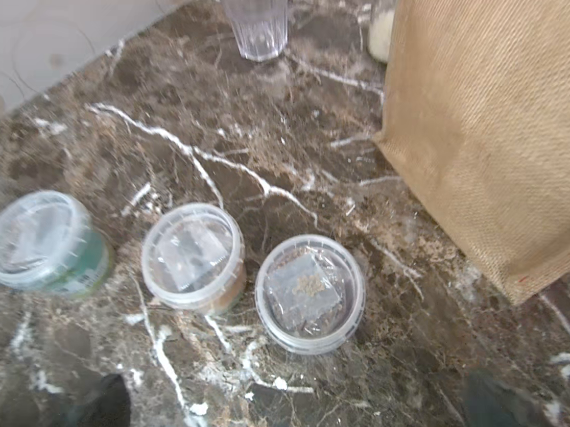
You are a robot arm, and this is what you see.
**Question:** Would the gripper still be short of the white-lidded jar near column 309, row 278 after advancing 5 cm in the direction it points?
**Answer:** yes

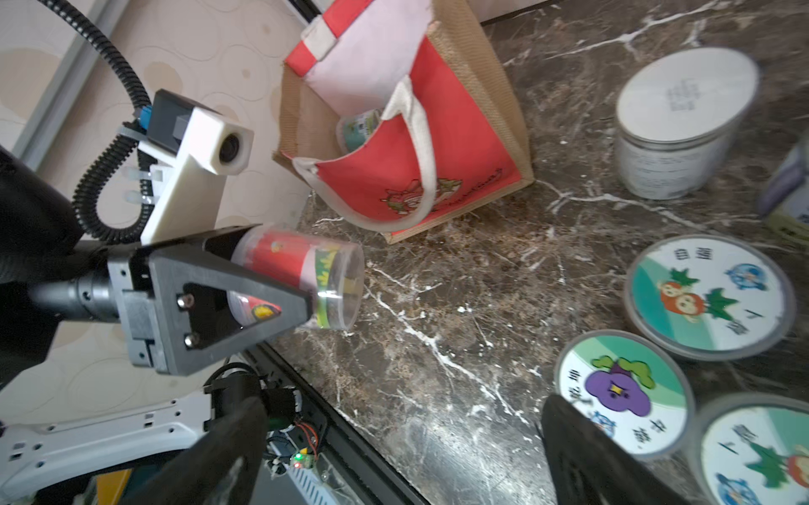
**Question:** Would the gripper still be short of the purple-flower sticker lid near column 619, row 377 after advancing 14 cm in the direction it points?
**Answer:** no

